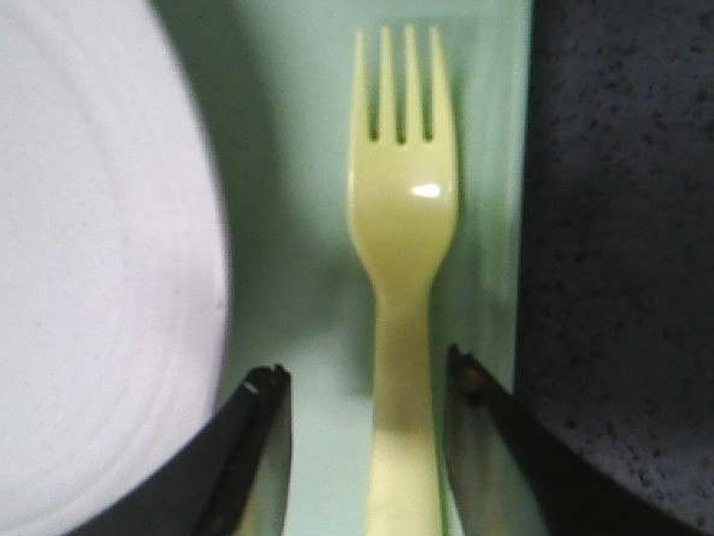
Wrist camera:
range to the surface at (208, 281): 5.0 inches
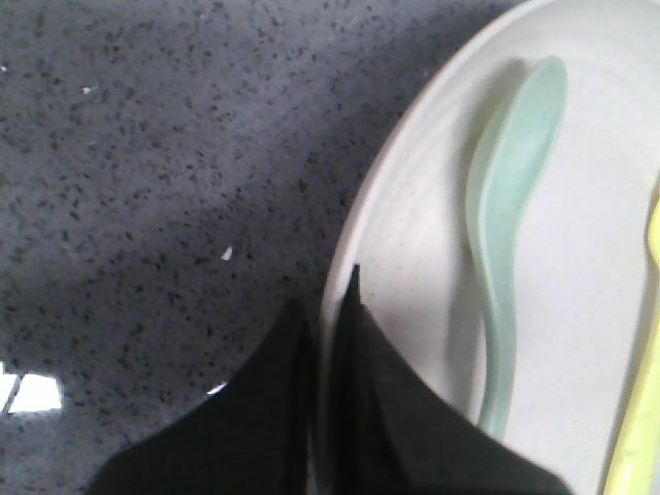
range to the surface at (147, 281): 6.2 inches
